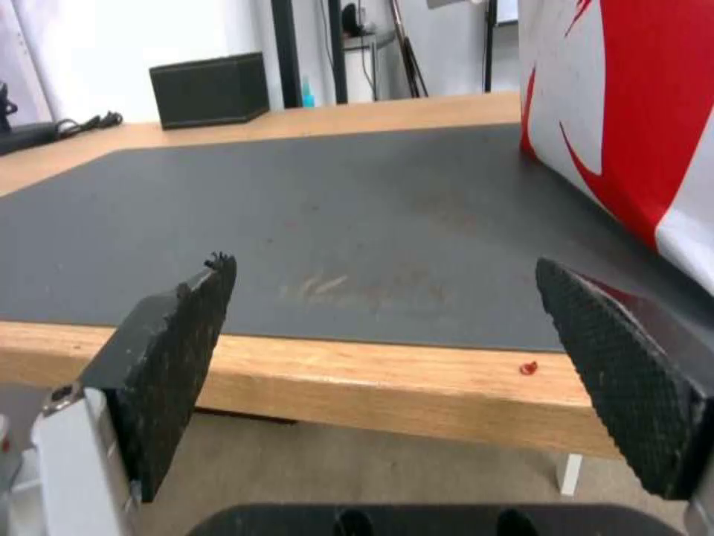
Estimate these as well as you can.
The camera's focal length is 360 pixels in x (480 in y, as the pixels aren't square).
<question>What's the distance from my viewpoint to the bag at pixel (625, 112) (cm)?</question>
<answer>20.7 centimeters from the camera.</answer>
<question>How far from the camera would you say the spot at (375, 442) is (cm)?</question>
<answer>About 112.1 centimeters.</answer>
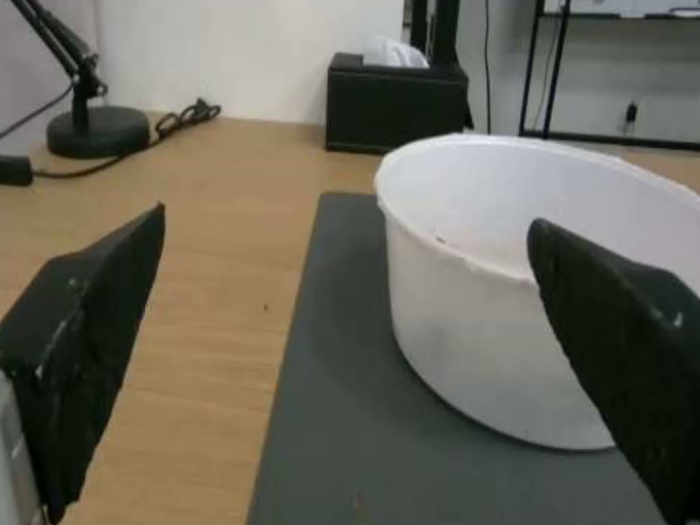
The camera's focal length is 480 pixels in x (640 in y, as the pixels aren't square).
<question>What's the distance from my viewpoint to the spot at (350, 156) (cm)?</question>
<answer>69.7 centimeters from the camera.</answer>
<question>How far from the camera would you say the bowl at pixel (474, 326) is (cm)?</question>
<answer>About 27.8 centimeters.</answer>
